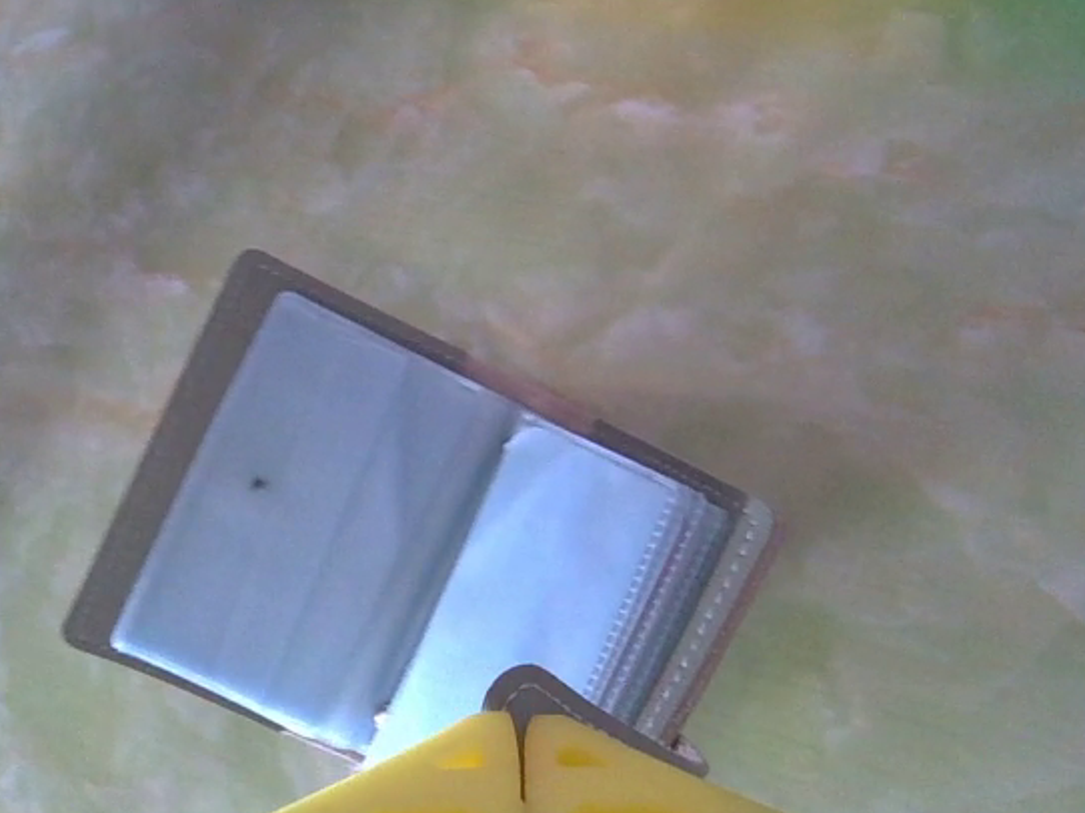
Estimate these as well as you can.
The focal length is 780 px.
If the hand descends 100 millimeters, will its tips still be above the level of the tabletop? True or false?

False.

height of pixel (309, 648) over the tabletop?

It's 17 millimeters up.

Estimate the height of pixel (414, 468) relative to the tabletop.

It's 16 millimeters up.

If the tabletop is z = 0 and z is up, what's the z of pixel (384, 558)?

It's 16 millimeters up.

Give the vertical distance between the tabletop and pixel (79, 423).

It's 0 millimeters up.

